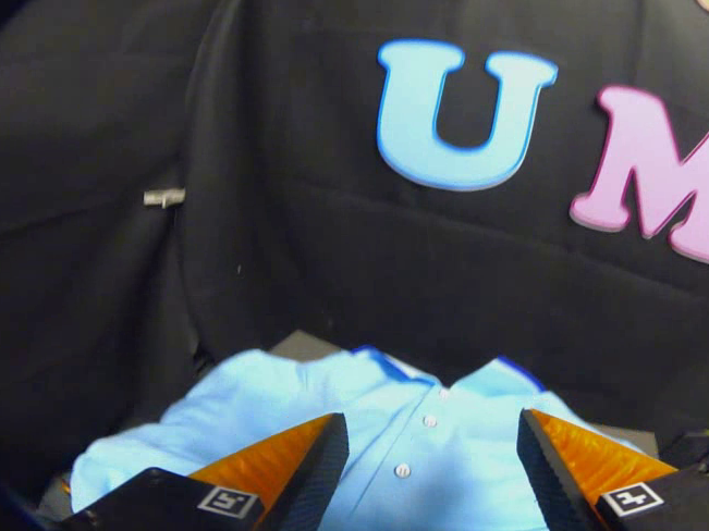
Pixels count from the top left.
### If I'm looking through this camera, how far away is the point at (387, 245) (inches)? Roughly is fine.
Looks like 28 in.

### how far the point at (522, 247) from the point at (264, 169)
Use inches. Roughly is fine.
Estimated: 23 in.

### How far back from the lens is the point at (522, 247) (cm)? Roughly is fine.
Roughly 61 cm from the viewpoint.

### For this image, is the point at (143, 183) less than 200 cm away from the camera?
yep

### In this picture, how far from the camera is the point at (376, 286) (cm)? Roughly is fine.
Depth: 76 cm.

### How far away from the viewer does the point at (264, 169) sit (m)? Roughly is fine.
Looks like 0.76 m.

